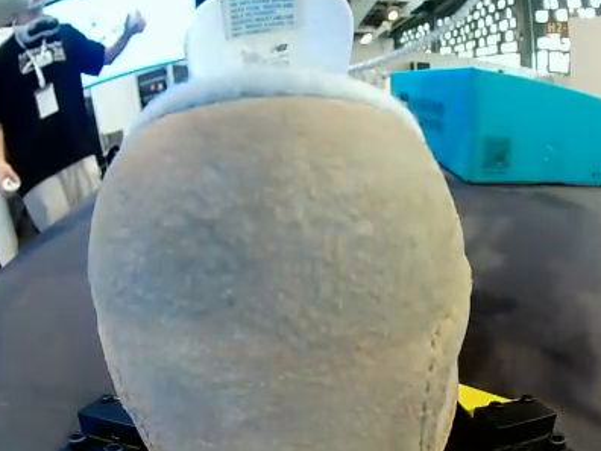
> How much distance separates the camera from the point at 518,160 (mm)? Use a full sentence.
The depth at the point at 518,160 is 328 mm.
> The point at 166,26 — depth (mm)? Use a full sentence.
The range from the camera to the point at 166,26 is 1461 mm.
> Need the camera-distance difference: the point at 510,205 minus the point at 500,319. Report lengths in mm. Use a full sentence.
Seen from the camera, the point at 510,205 lies further off than the point at 500,319 by about 136 mm.
